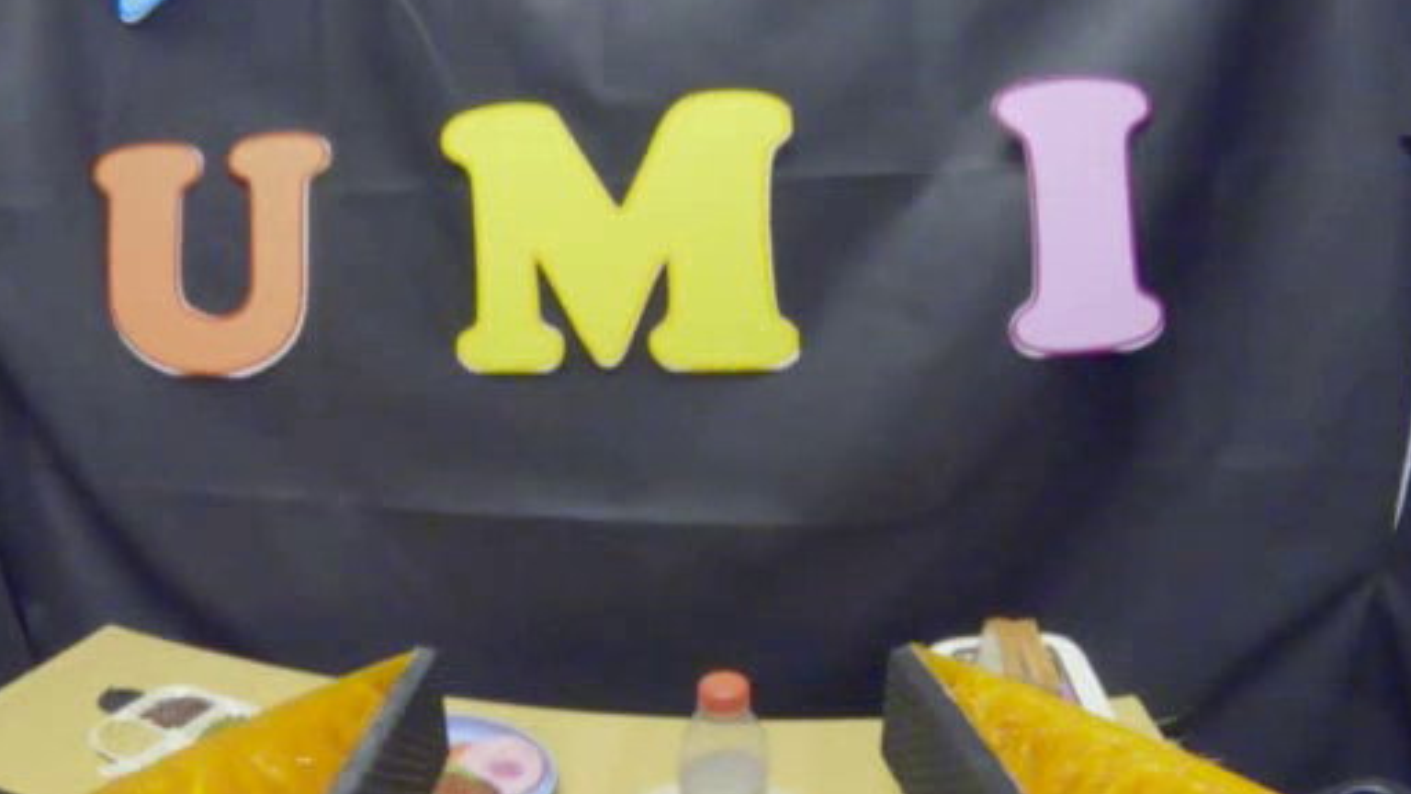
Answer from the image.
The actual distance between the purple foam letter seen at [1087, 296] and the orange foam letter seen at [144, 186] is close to 1.052 meters.
